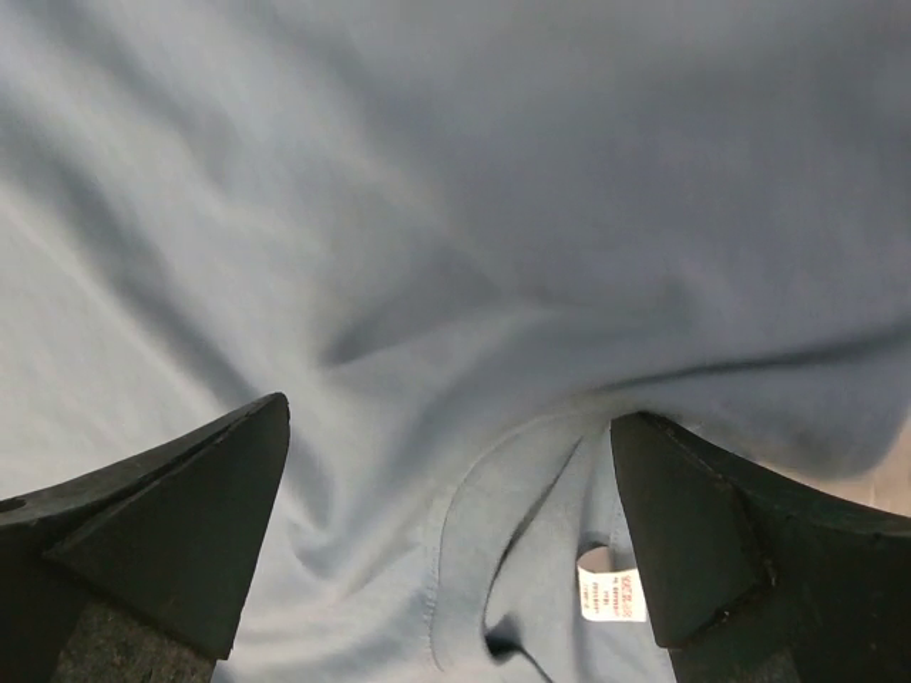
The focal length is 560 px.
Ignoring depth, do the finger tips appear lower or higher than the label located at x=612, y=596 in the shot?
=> higher
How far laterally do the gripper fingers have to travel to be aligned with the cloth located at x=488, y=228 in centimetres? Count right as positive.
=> 1.0
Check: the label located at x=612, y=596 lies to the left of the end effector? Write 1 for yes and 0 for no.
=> 0
